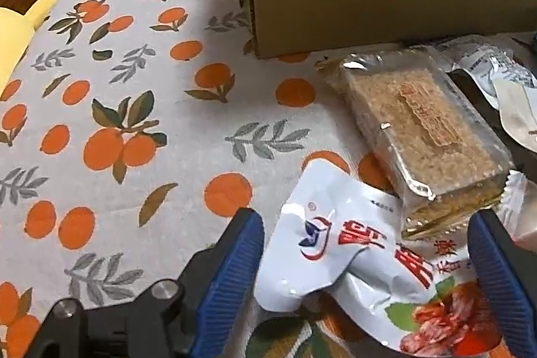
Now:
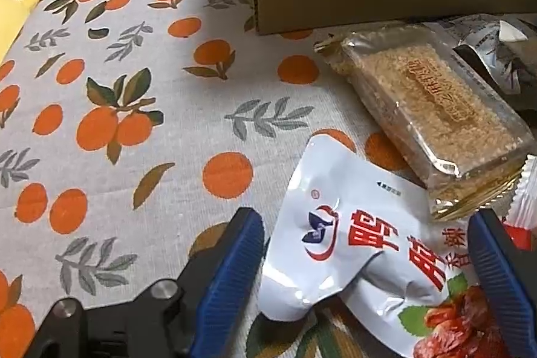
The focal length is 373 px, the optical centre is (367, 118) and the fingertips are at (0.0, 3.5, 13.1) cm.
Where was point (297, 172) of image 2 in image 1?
[293, 193]
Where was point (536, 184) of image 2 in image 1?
[518, 199]
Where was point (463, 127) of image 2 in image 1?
[446, 152]
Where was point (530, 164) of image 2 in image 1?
[513, 179]
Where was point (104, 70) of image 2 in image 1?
[109, 92]
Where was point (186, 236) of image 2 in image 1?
[189, 252]
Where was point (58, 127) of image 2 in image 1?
[66, 146]
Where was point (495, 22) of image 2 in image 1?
[487, 45]
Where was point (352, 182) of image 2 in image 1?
[347, 198]
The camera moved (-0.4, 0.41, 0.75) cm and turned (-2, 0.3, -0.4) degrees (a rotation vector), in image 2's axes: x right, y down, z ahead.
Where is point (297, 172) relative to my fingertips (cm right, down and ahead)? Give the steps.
Same point in image 1: (293, 193)
Lens distortion: small
Corrected for the turn = (293, 193) rotated by (2, -0.3, 0.4) degrees = (291, 179)
Parallax in y = 179 - 172 = 7 px, too small to triangulate
Depth: about 12.0 cm
Right of the camera = (x - centre x) * depth / focal length = (297 - 367) * 12.0 / 373 = -2.3 cm
Down from the camera = (y - centre y) * depth / focal length = (172 - 118) * 12.0 / 373 = 1.7 cm
From the fingertips = (right, down, depth) - fingertips = (-2.3, 1.7, 12.0) - (0.0, 3.5, 13.1) = (-2.3, -1.8, -1.1) cm
Would closing now pinch that exact spot? no
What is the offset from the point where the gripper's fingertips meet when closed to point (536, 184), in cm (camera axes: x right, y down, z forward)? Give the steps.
Same point in image 1: (518, 199)
Lens distortion: too large to triangulate
Depth: about 12.1 cm
Right of the camera: about 6.0 cm
Down from the camera: about 2.3 cm
From the fingertips = (right, down, depth) - fingertips = (6.0, 2.3, 12.1) - (0.0, 3.5, 13.1) = (6.0, -1.2, -1.0) cm
Would closing now pinch that exact spot? no
